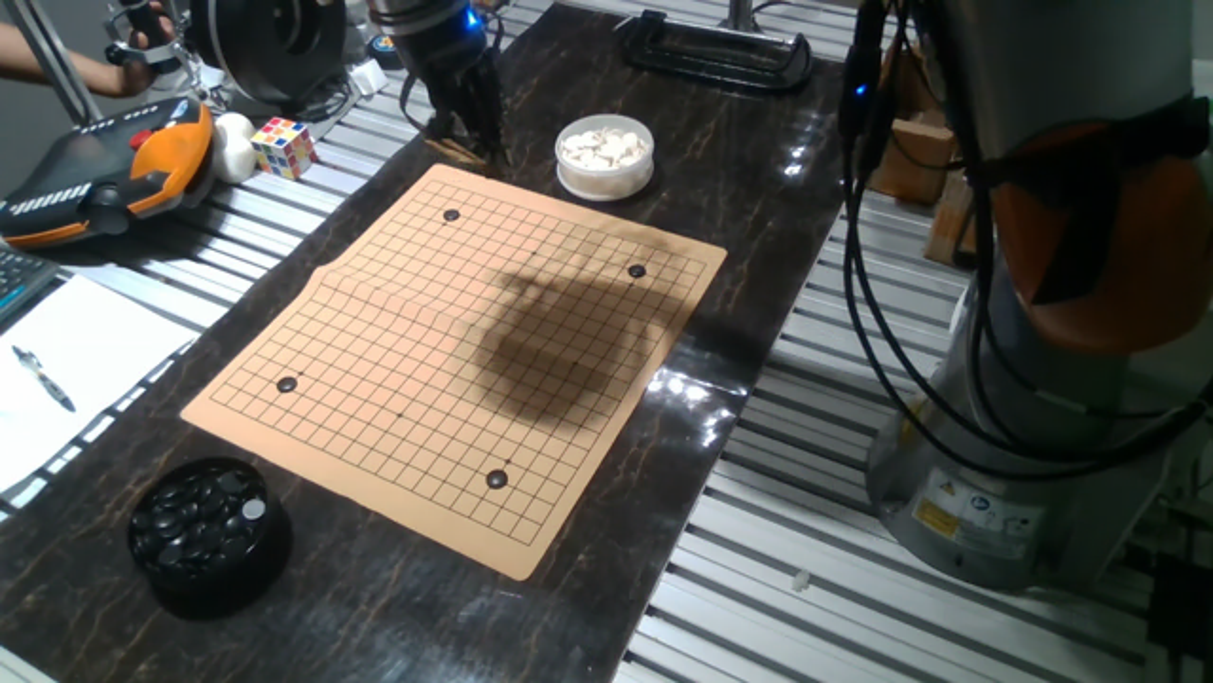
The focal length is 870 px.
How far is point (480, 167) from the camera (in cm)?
82.3
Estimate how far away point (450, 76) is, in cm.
72.9
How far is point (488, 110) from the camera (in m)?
0.80
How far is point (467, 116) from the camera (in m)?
0.77
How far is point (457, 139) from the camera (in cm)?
75.5
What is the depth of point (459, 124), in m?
0.79
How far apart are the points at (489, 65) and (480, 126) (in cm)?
6.8
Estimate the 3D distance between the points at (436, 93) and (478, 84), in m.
0.05
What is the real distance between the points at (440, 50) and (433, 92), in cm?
4.1
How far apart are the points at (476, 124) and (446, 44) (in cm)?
8.6
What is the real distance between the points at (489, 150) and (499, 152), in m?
0.03
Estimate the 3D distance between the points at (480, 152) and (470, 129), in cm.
2.2
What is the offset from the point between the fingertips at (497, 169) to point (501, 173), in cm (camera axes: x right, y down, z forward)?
0.5, 0.6, -1.4
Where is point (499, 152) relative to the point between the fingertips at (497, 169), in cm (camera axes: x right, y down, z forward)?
0.3, -1.4, -1.1
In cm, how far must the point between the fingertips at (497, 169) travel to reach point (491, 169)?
2.3
